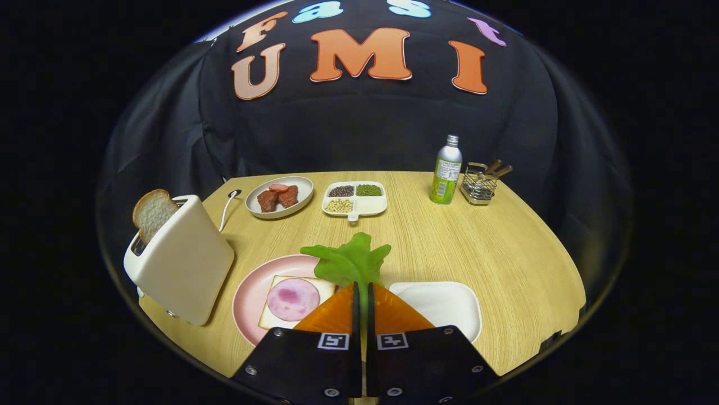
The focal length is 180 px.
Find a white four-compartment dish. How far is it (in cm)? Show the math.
Location: (371, 206)
Opposite edges: (322, 201), (387, 201)
Apparent size = 387 − 322 = 65 px
True size ≈ 16.7 cm
Distance from the camera = focal length × true size ÷ apparent size = 180 × 16.7 ÷ 65 = 46.2 cm
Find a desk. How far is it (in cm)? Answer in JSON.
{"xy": [505, 253], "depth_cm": 29.9}
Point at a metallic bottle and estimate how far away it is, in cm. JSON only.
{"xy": [447, 171], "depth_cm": 41.1}
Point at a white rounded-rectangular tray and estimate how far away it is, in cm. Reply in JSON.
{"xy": [449, 304], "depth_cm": 22.0}
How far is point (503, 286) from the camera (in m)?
0.233
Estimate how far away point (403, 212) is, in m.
0.448
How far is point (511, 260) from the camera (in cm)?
28.1
